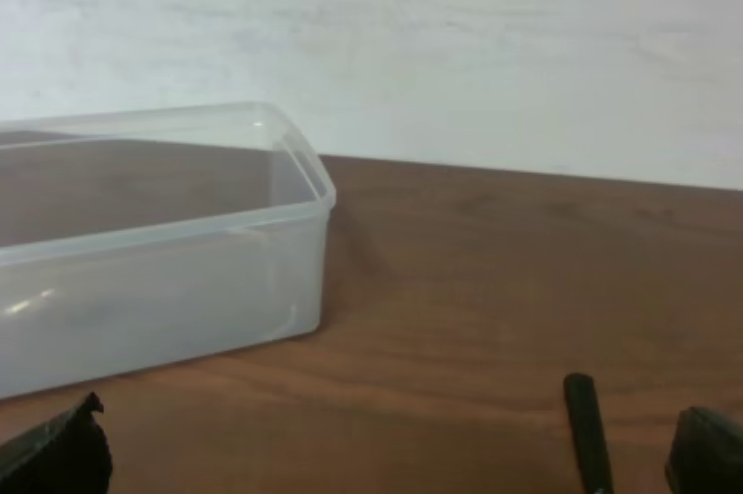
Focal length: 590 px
| lens-to-container at x=59, y=251 distance | 277 mm |
| the container at x=59, y=251 L/R of the gripper | Left |
